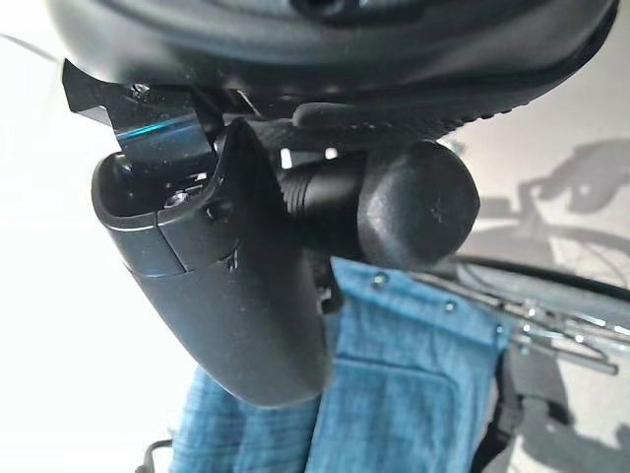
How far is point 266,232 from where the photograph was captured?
0.063 metres

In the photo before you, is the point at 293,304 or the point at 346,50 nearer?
the point at 346,50

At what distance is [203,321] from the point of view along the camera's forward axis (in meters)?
0.067

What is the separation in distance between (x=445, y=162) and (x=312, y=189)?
0.030 m

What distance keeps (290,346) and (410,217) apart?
1.77 inches

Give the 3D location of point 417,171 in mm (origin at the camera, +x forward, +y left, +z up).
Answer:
(62, -21, 16)

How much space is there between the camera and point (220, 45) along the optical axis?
0.041 meters

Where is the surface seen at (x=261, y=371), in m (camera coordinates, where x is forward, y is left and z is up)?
(0.080, 0.014, -0.034)

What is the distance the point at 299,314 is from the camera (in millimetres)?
77

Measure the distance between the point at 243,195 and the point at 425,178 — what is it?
37mm

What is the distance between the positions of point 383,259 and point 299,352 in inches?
1.43

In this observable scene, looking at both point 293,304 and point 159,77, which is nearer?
point 159,77

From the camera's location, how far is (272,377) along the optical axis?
8.2cm

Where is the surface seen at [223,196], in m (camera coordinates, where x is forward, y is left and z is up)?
(0.053, 0.016, 0.009)

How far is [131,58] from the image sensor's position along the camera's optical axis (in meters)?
0.045

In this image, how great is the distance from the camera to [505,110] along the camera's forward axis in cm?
6.0

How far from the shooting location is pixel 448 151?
6.7 centimetres

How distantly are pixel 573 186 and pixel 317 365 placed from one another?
0.794m

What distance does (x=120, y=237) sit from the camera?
0.055 metres
